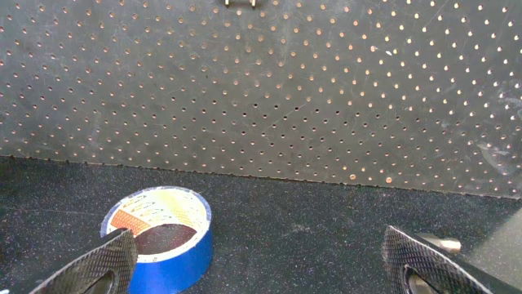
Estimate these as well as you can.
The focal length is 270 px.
Does the tape roll seen at 165,213 fall inside a 0.13 m radius around the gripper's fingertips?
(a) No (b) Yes

a

Is the gripper to the left or right of the pegboard seen at 343,91 in the image?
(a) right (b) left

b

Which direction in the image, down or up, should the pegboard seen at 343,91 be moved toward the tape roll seen at 165,213?
(a) up (b) down

b

